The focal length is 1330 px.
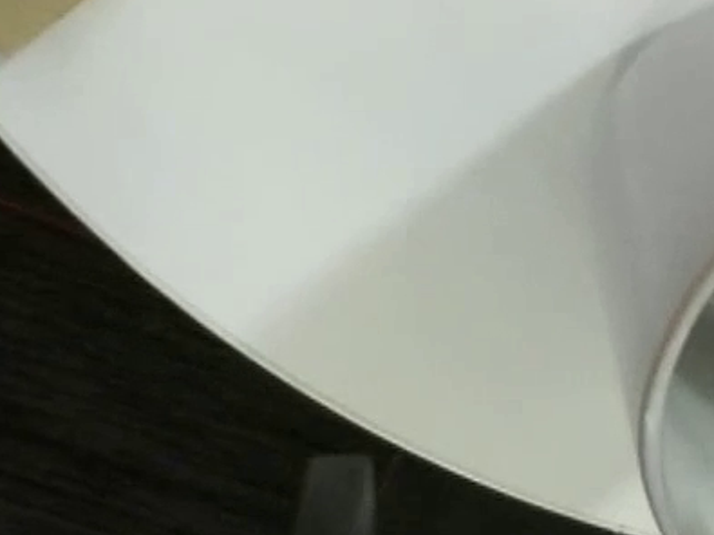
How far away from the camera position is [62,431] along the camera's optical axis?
1.166m

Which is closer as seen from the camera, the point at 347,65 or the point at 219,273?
the point at 347,65

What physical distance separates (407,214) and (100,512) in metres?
0.950

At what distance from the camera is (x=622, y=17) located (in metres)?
0.290

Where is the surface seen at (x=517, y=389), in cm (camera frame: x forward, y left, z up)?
(32.8, -4.0, -3.1)

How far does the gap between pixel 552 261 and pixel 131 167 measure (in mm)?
99

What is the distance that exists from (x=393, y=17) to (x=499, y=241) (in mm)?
58

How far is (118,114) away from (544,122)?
9.5cm

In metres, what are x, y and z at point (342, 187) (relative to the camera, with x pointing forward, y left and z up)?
(0.308, 0.003, 0.018)

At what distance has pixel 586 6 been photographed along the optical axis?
0.290 metres

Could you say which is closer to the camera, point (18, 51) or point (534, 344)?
point (18, 51)

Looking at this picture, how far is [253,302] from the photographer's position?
320 mm

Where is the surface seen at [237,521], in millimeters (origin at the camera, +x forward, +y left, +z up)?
(1197, 106, -230)

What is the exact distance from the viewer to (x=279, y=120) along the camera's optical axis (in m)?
0.302

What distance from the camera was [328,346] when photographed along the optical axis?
324mm

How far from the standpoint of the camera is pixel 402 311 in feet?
1.051

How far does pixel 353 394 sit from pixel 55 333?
32.94 inches

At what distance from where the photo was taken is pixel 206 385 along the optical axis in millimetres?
1142

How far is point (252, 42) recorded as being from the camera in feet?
0.969

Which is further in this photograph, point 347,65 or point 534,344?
point 534,344
